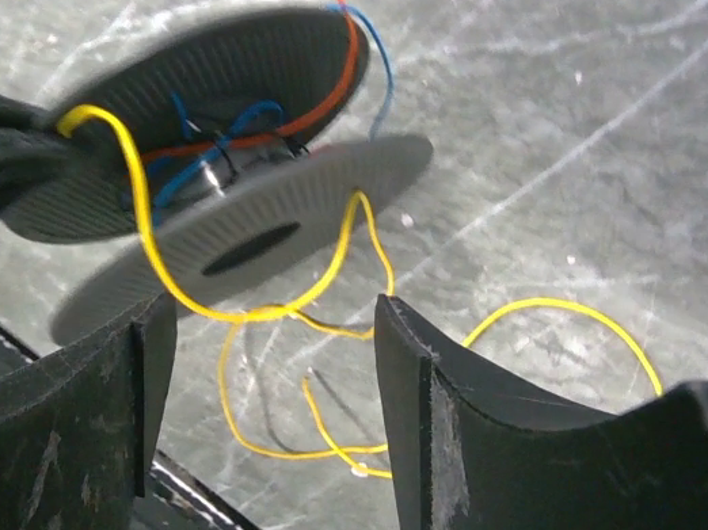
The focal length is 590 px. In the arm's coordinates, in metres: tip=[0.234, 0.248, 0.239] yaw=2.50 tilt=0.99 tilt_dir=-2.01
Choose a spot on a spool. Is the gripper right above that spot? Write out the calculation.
Spool: pixel (259, 56)
Where the gripper would land: (394, 299)
Gap right in the picture ≈ -0.031 m
Gap up in the picture ≈ 0.099 m
Picture right, in the arm's axes = (cos(yaw), sin(yaw)) = (cos(2.50), sin(2.50)) = (-0.801, 0.598)
Picture up, in the arm's axes = (-sin(yaw), cos(yaw)) = (-0.598, -0.801)
Move = gap right × picture right + gap up × picture up = -0.031 × (-0.801, 0.598) + 0.099 × (-0.598, -0.801) = (-0.034, -0.098) m
Goal = tip + move = (0.234, 0.248) + (-0.034, -0.098) = (0.200, 0.150) m
Length of the move = √((-0.034)² + (-0.098)²) = 0.104 m
Lined up (within 0.02 m)? 0.104 ≥ 0.02, so no
